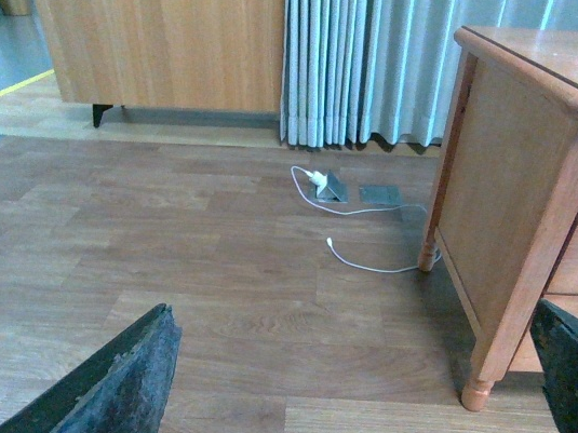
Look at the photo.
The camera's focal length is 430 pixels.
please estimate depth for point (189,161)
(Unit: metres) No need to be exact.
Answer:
1.49 m
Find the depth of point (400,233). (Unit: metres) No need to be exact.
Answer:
1.14 m
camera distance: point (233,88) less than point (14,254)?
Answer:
No
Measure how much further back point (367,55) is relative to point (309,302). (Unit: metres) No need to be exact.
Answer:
0.54 m
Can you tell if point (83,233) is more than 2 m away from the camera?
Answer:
No
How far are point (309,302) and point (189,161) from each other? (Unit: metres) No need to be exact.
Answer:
0.79 m
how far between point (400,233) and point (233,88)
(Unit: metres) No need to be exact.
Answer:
0.87 m
